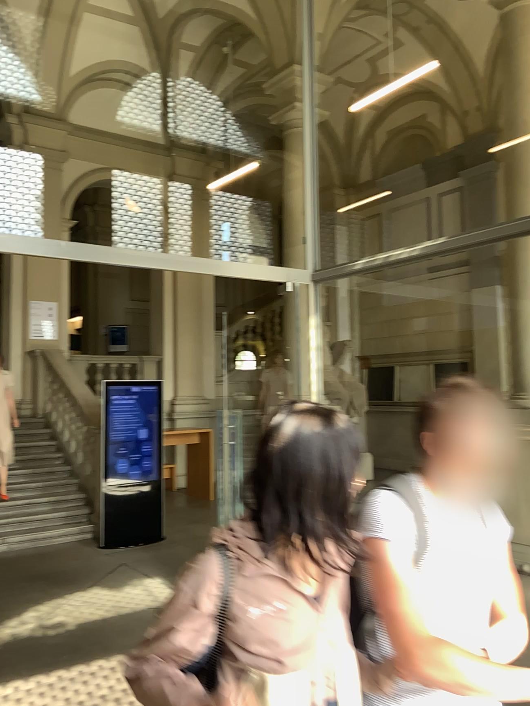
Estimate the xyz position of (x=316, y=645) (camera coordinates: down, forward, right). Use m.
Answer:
(0.59, 1.35, 0.10)

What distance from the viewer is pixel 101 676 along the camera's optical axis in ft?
12.8

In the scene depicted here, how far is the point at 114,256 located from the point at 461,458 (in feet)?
6.68

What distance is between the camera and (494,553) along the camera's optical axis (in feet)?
5.44

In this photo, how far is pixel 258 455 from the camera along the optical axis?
1365 millimetres

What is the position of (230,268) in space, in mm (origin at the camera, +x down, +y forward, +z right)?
(-468, 3589, -188)

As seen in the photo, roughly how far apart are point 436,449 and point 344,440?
1.15 feet

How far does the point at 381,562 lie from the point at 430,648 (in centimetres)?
21

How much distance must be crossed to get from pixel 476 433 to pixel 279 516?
1.76 ft

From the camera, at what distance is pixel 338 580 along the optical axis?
53.7 inches

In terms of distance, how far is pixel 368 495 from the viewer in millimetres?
1675

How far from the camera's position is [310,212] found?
3794 millimetres

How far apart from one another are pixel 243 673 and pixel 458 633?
56 centimetres

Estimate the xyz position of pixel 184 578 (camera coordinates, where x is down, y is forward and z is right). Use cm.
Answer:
(45, 133, -16)

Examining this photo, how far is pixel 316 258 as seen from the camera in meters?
3.78

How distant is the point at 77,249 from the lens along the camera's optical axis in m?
3.02

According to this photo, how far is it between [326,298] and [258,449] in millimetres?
2499

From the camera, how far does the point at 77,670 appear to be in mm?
3991
